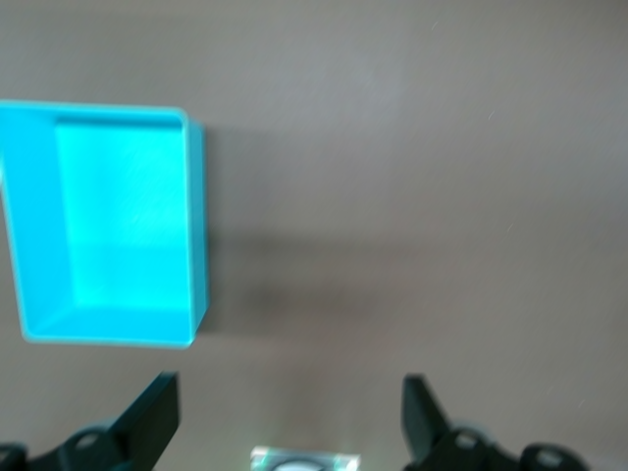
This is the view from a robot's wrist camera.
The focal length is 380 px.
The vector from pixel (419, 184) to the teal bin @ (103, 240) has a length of 20.0 inches.
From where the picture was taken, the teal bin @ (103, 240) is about 23.9 inches away.
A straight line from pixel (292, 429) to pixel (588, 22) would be 31.2 inches long.
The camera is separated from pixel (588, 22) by 20.8 inches.
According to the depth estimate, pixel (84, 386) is 26.4 inches from the camera.
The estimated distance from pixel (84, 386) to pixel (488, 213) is 29.5 inches.
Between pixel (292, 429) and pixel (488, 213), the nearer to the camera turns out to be pixel (488, 213).
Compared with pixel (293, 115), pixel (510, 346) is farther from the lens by 3.4 inches.
